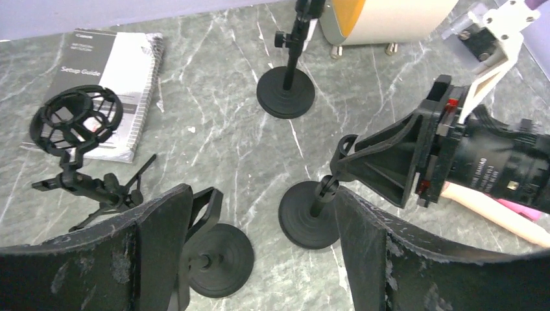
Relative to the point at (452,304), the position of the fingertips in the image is higher.
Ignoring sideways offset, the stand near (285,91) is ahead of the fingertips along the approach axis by 350 mm.
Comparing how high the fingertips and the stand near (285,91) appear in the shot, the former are lower.
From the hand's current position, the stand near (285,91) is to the right.
